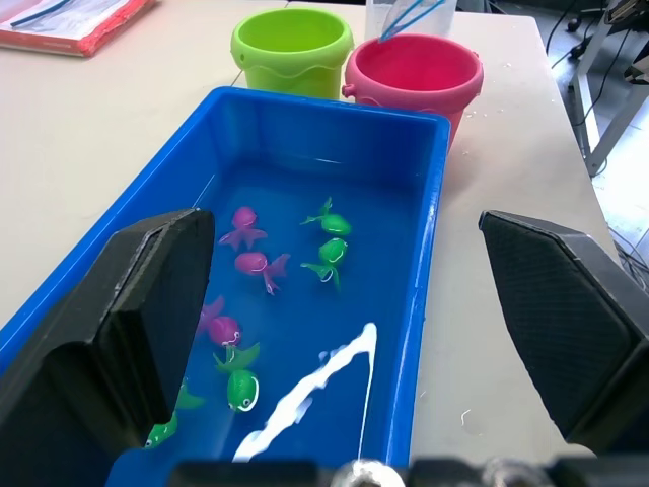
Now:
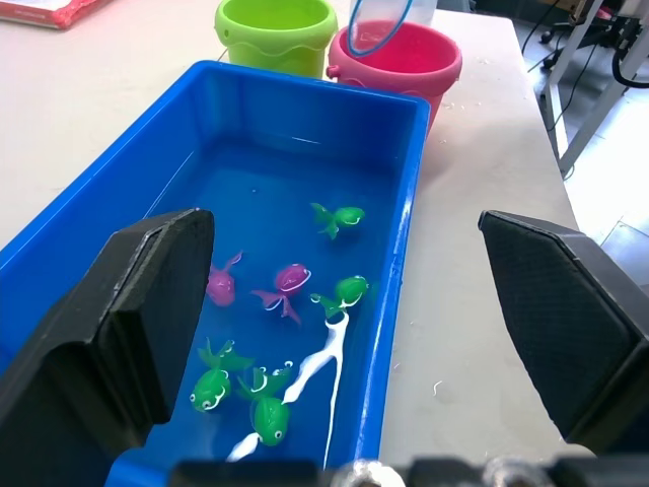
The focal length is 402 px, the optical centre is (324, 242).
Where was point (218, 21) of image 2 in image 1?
[234, 46]
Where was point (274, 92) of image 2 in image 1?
[291, 115]
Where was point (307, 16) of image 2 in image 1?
[323, 35]
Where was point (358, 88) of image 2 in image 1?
[374, 108]
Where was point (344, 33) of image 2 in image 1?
[361, 50]
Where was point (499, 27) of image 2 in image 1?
[521, 29]
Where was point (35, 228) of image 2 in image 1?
[64, 269]
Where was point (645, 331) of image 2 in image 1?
on the gripper
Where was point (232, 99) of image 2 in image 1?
[250, 124]
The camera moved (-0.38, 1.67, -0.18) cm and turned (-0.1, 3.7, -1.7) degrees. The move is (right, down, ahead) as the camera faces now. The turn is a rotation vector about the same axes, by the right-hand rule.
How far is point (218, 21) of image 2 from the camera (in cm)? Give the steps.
In image 1: (234, 46)
Lens distortion: small
Corrected for the turn = (234, 46) rotated by (0.1, -3.7, 1.7) degrees = (212, 39)
Disparity in y = 39 - 21 = 18 px
Pixels from centre = 39 - 242 = -203 px
Depth = (focal length · move down - pixels from centre · move ahead) / disparity = (402 · 1.67 - (-203) · (-0.18)) / 18 = (671.34 - 36.54) / 18 = 634.8 / 18 = 35.3 cm
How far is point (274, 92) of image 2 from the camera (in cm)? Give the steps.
In image 1: (291, 115)
Lens distortion: small
Corrected for the turn = (291, 115) rotated by (0.1, -3.7, 1.7) degrees = (269, 112)
Disparity in y = 112 - 92 = 20 px
Pixels from centre = 112 - 242 = -130 px
Depth = (focal length · move down - pixels from centre · move ahead) / disparity = (402 · 1.67 - (-130) · (-0.18)) / 20 = (671.34 - 23.4) / 20 = 647.94 / 20 = 32.4 cm
